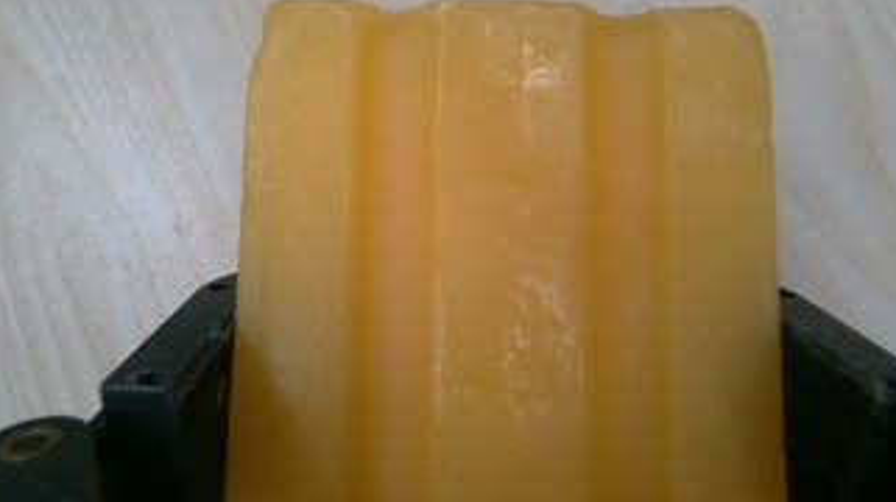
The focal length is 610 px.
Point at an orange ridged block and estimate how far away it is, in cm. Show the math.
Position in the image: (509, 302)
Edges: (238, 295), (777, 295)
Span in pixels = 777 - 238 = 539 px
Real span ≈ 6.8 cm
Distance from the camera = focal length * real span / span in pixels = 610 * 6.8 / 539 = 7.7 cm
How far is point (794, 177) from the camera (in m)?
0.141
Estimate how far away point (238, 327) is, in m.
0.077
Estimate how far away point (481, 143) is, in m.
0.077
